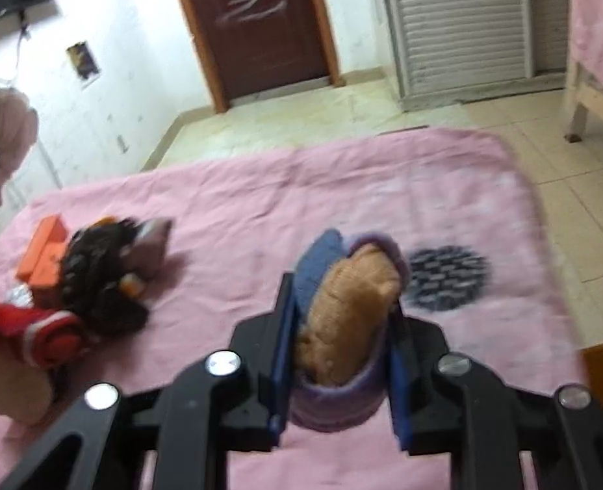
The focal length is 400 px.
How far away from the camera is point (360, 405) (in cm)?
9.2

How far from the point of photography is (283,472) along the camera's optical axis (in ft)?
0.512

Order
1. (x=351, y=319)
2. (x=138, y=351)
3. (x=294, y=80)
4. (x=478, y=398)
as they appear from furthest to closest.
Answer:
(x=294, y=80) > (x=138, y=351) > (x=351, y=319) > (x=478, y=398)

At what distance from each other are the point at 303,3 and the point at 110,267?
98.60 inches

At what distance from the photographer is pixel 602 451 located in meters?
0.050

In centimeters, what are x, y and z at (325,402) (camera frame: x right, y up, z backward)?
(0.5, -3.8, -9.1)

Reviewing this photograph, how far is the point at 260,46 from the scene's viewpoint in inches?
94.28

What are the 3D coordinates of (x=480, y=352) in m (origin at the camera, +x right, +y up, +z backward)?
(0.085, -0.054, -0.176)

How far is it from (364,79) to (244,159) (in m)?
2.373

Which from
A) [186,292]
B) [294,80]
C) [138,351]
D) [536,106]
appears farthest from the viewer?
[294,80]

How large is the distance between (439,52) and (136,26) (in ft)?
6.066

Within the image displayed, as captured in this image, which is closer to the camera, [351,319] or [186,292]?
[351,319]

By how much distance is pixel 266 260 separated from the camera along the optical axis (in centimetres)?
26.6

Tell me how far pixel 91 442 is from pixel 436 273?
0.199 metres

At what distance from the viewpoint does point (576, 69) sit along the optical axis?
1.203m

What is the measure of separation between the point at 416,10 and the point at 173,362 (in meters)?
1.931

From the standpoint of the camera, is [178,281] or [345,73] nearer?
[178,281]

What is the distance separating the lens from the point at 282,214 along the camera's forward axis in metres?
0.299

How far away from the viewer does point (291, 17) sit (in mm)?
2274

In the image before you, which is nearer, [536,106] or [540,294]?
[540,294]

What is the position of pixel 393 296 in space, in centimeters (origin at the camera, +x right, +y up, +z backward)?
(2.1, -1.2, -9.1)

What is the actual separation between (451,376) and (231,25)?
269.5 centimetres

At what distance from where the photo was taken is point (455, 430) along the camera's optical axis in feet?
0.220
